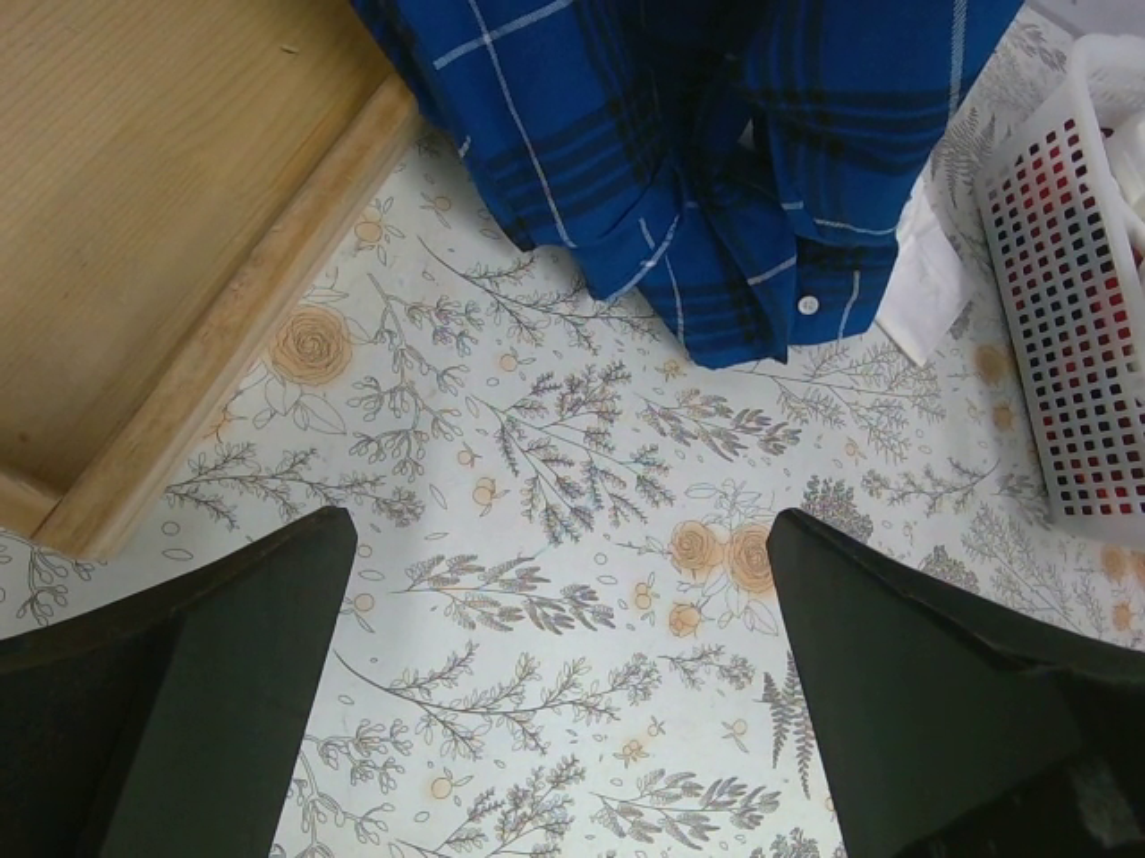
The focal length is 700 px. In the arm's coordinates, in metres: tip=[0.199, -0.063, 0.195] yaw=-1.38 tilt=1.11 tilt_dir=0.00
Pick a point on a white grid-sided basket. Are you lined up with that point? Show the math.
White grid-sided basket: pixel (1074, 322)
Going straight down, the gripper lands at: (414, 553)
Offset right in the picture ≈ 0.401 m
Offset up in the picture ≈ 0.151 m
Picture right, in the arm's axes = (cos(yaw), sin(yaw)) = (cos(-1.38), sin(-1.38)) = (0.190, -0.982)
Picture up, in the arm's axes = (-sin(yaw), cos(yaw)) = (0.982, 0.190)
Move = offset right × picture right + offset up × picture up = 0.401 × (0.190, -0.982) + 0.151 × (0.982, 0.190) = (0.224, -0.365) m
Goal = tip + move = (0.199, -0.063) + (0.224, -0.365) = (0.423, -0.428) m
Distance to move = √(0.224² + (-0.365)²) = 0.428 m
Lined up (within 0.02 m)? 0.428 ≥ 0.02, so no
